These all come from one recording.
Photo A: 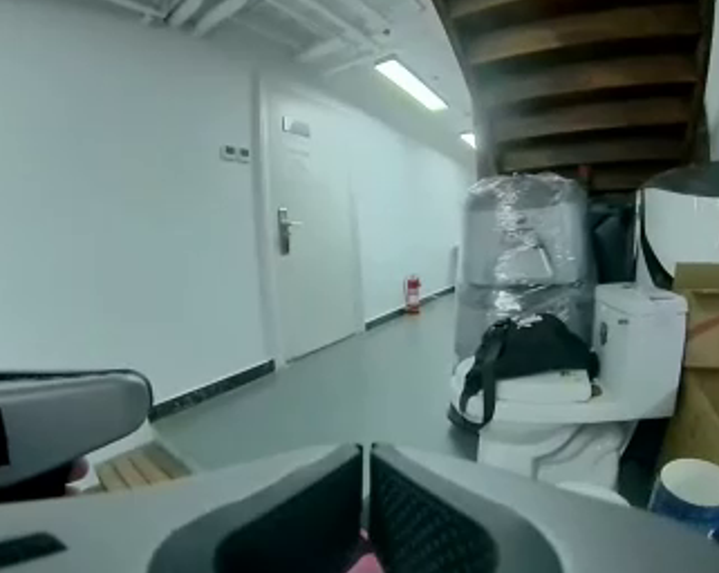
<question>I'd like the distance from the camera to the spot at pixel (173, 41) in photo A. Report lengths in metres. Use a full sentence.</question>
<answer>The spot at pixel (173, 41) in photo A appears at a camera distance of 1.57 m.</answer>
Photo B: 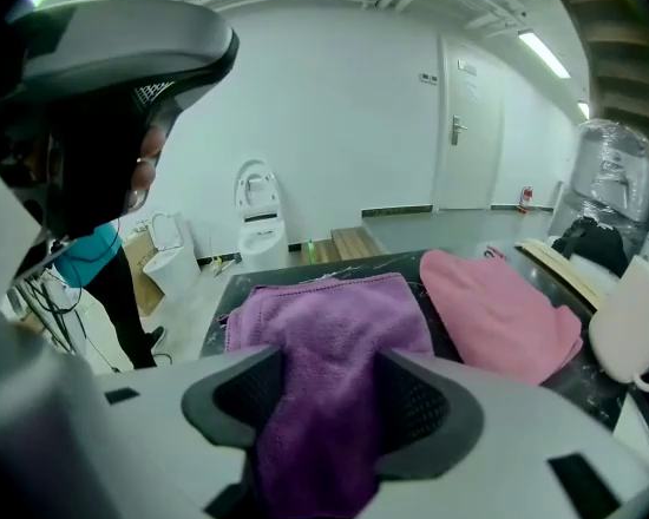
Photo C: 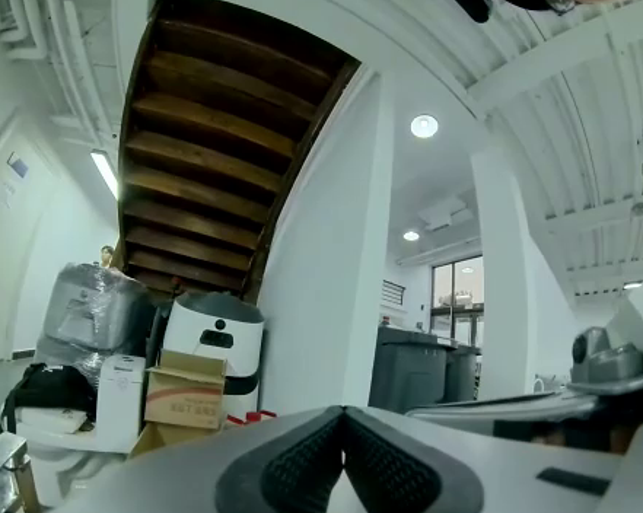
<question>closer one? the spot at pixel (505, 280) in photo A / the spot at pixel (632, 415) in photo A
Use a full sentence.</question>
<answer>The nearer to the camera, of the spot at pixel (505, 280) in photo A and the spot at pixel (632, 415) in photo A, is the spot at pixel (632, 415) in photo A.</answer>
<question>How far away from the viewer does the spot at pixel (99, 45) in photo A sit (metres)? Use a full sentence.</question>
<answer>In camera coordinates, the spot at pixel (99, 45) in photo A has a depth of 1.25 m.</answer>
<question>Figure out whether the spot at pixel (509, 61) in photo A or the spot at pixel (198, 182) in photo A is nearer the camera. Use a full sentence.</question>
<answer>Of the spot at pixel (198, 182) in photo A and the spot at pixel (509, 61) in photo A, the shallower in depth is the spot at pixel (509, 61) in photo A.</answer>
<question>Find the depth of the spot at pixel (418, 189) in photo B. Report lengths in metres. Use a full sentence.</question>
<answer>The spot at pixel (418, 189) in photo B has a depth from the camera of 1.78 m.</answer>
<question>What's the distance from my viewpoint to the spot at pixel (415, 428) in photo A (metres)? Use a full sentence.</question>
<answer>Relative to the camera, the spot at pixel (415, 428) in photo A sits at a depth of 1.52 m.</answer>
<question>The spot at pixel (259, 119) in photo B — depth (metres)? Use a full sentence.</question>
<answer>The range from the camera to the spot at pixel (259, 119) in photo B is 1.27 m.</answer>
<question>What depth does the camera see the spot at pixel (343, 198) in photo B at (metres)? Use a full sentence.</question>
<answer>The spot at pixel (343, 198) in photo B is at a depth of 1.76 m.</answer>
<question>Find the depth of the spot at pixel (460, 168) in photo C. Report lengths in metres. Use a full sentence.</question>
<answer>Relative to the camera, the spot at pixel (460, 168) in photo C sits at a depth of 4.51 m.</answer>
